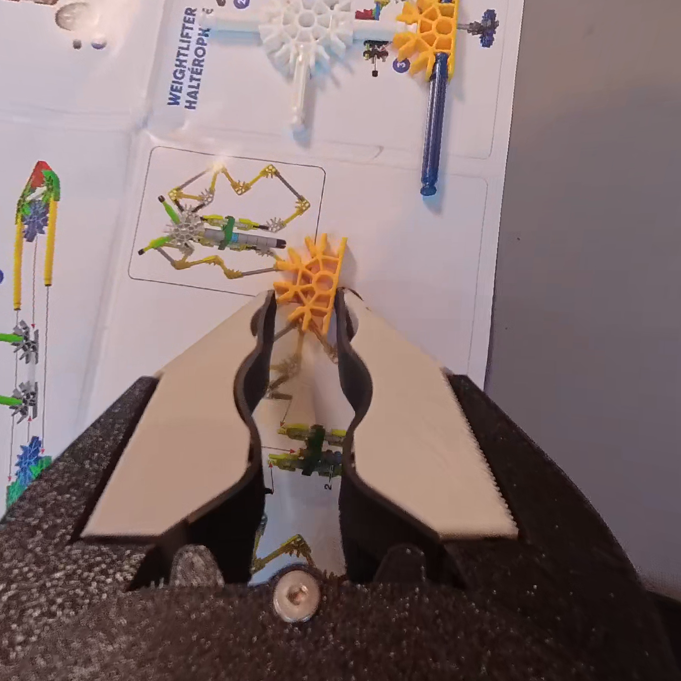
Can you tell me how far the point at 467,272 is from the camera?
0.16 m

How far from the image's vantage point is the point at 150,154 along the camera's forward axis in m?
0.16

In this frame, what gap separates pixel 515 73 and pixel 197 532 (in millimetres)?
193

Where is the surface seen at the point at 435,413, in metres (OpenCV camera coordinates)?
(0.020, 0.015, 0.088)

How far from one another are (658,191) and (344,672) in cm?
19.1

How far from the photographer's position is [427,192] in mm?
156

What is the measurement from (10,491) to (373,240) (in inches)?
6.52

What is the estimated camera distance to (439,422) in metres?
0.09

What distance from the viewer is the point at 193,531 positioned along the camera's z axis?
2.46 inches

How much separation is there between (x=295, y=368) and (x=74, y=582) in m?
0.10

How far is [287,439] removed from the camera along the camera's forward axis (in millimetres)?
148

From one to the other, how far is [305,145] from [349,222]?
3.6cm

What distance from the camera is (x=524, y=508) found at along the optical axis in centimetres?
7.0

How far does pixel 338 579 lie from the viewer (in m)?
0.14

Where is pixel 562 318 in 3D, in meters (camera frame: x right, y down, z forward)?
(0.081, -0.008, 0.157)

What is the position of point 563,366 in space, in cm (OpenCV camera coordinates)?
(8.1, 1.0, 15.5)

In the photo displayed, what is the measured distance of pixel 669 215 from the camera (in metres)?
0.16

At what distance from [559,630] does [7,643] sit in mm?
70
